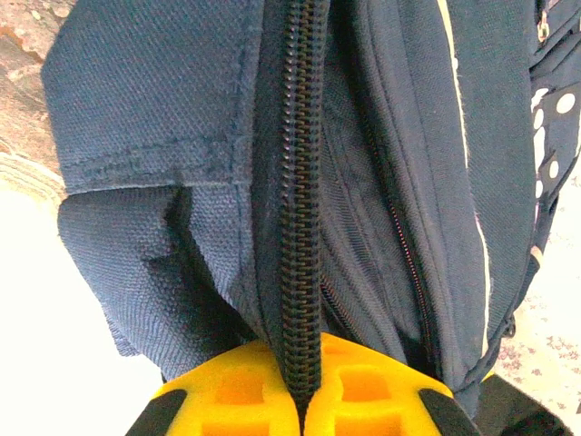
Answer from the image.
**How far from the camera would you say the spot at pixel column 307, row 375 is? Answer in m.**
0.065 metres

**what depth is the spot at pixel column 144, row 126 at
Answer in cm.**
6.9 centimetres

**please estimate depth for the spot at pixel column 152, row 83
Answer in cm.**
6.8 centimetres

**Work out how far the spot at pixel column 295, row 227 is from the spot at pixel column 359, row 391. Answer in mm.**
35 millimetres

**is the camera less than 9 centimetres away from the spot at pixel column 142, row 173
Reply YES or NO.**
YES

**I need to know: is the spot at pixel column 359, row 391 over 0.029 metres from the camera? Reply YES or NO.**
YES

